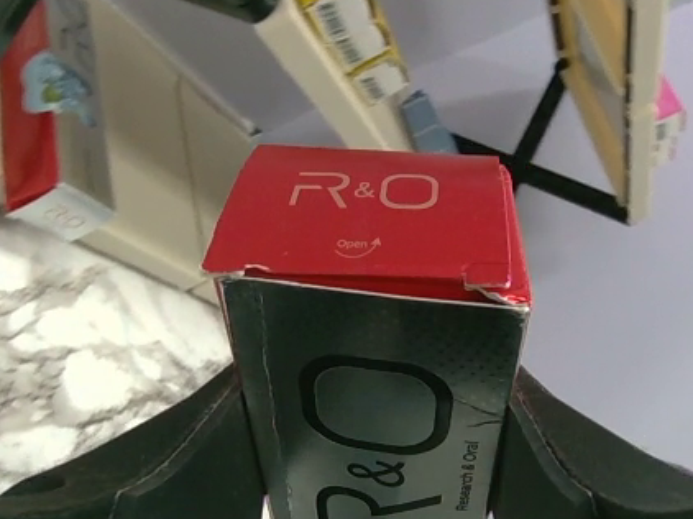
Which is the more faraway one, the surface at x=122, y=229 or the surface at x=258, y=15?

The surface at x=122, y=229

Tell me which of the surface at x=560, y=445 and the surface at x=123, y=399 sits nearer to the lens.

The surface at x=560, y=445

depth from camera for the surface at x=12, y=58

16.9 inches

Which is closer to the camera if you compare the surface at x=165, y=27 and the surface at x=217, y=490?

The surface at x=217, y=490

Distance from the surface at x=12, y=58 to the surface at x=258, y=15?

7.5 inches

